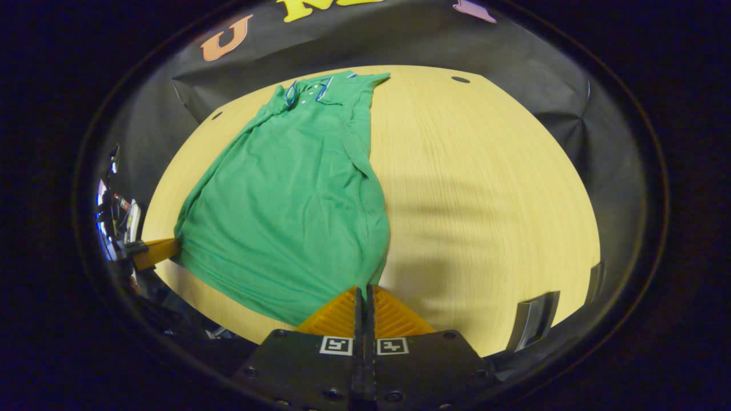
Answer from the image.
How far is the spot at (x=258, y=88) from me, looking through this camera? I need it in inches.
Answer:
20.2 in.
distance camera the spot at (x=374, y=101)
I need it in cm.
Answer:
27.4 cm.
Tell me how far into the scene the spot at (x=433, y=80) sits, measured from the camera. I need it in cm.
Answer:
31.9 cm.
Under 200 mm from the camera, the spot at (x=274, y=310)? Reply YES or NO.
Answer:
YES.
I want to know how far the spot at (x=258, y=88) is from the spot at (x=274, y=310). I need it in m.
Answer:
0.888 m.
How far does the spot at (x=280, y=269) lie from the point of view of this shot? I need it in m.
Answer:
0.154 m.
